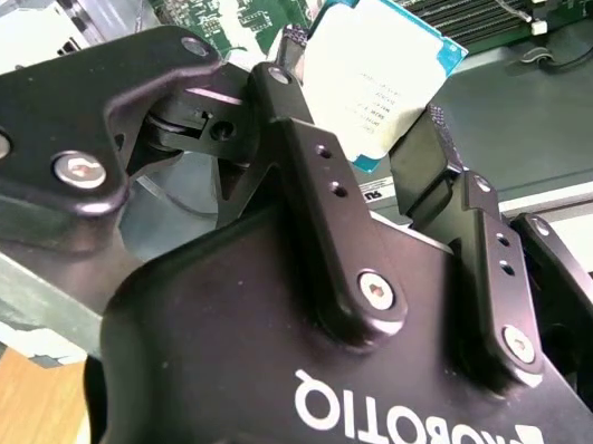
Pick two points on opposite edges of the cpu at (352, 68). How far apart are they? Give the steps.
Actual span ≈ 4.0 cm
Endpoints: (309, 39), (419, 113)
Span in the image = √((419 − 309)² + (113 − 39)²) = 133 px
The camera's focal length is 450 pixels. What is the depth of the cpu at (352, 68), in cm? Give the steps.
Depth = focal length × actual span / span in the image = 450 × 4.0 / 133 = 13.5 cm
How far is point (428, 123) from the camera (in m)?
0.13
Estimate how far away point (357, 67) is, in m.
0.13
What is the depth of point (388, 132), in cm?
14.1
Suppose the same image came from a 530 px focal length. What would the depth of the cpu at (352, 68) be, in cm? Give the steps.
Depth = focal length × actual span / span in the image = 530 × 4.0 / 133 = 15.9 cm
